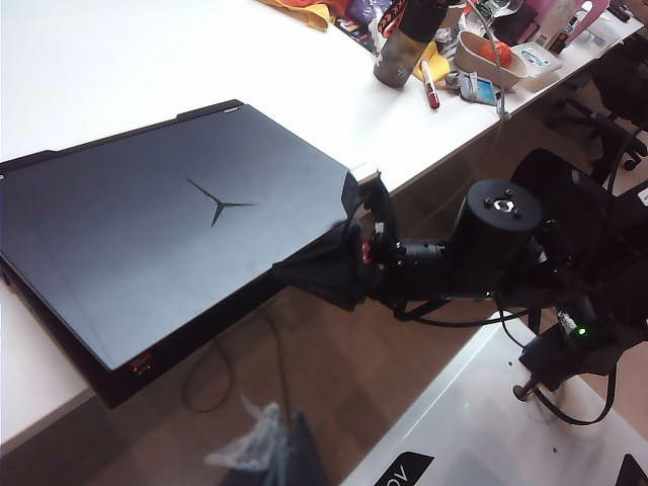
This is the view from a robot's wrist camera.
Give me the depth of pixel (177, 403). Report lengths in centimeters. about 112.2cm
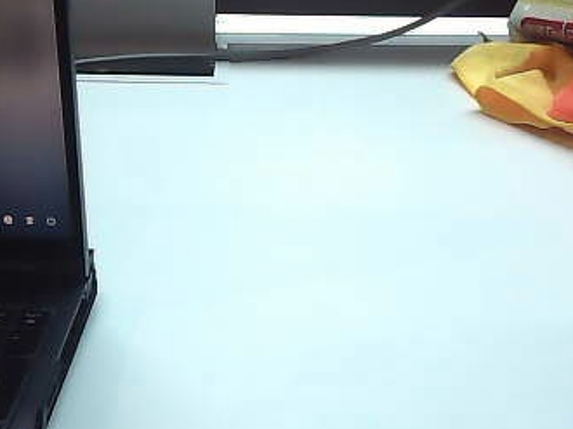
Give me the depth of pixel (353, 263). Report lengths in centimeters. about 42.6cm
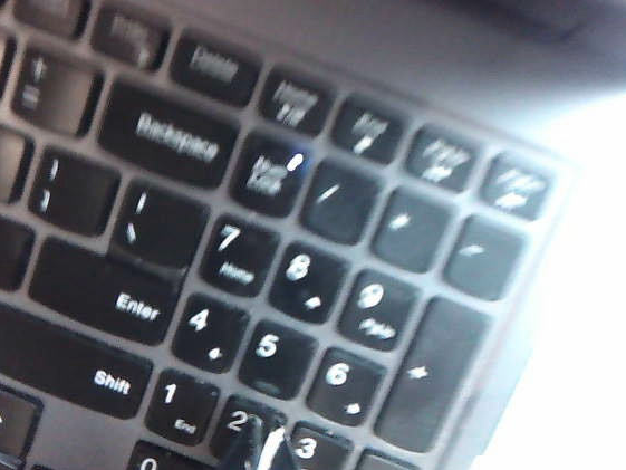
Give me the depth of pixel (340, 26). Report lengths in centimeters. about 9.6cm
